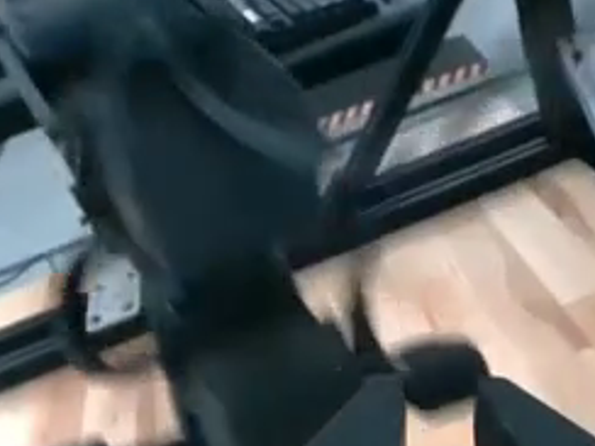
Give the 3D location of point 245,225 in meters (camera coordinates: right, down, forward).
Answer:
(-0.015, 0.001, 0.237)

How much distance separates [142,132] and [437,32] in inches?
16.66

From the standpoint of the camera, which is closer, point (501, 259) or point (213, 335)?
point (213, 335)

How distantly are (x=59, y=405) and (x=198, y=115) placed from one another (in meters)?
0.469

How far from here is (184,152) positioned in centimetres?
23.1

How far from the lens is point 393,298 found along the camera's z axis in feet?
1.956

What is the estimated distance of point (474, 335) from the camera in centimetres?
52.7

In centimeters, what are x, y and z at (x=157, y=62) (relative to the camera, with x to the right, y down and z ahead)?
(-3.9, -4.6, 23.3)

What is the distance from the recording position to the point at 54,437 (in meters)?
0.601

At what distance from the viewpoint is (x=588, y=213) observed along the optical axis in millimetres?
596

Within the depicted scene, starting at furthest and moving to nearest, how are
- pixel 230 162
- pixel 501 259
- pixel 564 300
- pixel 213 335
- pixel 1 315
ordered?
pixel 1 315 → pixel 501 259 → pixel 564 300 → pixel 213 335 → pixel 230 162

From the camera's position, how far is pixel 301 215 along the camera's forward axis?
0.791ft

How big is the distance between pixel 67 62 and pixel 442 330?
0.344m

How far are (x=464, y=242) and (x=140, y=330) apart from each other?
0.281 m

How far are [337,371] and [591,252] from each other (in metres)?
0.367

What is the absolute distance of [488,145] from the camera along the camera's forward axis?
706mm

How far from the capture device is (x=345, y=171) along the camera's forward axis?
649 mm

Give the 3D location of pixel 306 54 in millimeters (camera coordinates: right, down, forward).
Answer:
(13, -205, 987)

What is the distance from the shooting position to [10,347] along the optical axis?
713 mm

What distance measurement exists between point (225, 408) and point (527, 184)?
1.562 ft

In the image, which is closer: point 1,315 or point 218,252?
point 218,252

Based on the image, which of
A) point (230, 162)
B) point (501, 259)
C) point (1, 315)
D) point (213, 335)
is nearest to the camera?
point (230, 162)

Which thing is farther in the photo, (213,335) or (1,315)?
(1,315)
